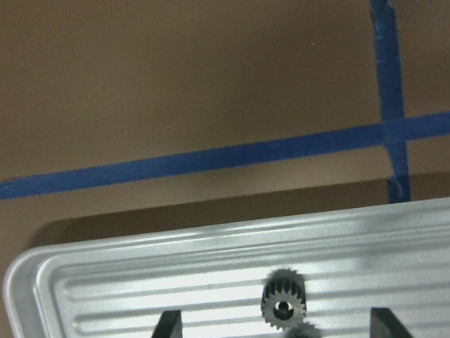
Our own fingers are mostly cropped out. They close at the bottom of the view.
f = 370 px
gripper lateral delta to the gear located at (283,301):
Right 0.005 m
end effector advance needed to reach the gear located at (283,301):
0.013 m
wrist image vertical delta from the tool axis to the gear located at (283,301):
Up 0.004 m
